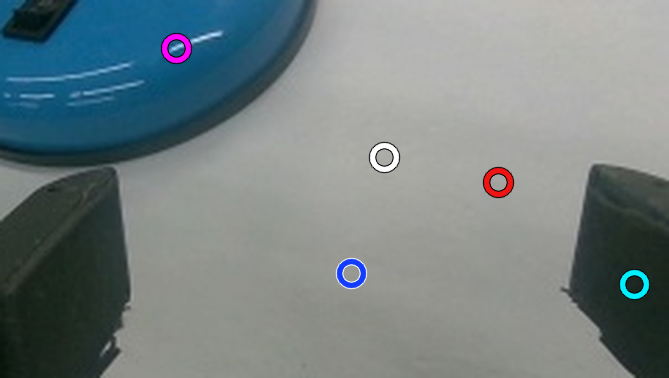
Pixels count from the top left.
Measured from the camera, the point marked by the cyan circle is 8.6 centimetres away.
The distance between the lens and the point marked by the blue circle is 15.4 centimetres.
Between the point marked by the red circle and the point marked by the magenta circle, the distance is 9.8 centimetres.
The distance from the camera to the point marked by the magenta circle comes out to 17.3 centimetres.
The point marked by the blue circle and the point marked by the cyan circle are 7.8 centimetres apart.
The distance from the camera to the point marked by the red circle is 16.8 centimetres.
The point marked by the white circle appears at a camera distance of 17.4 centimetres.
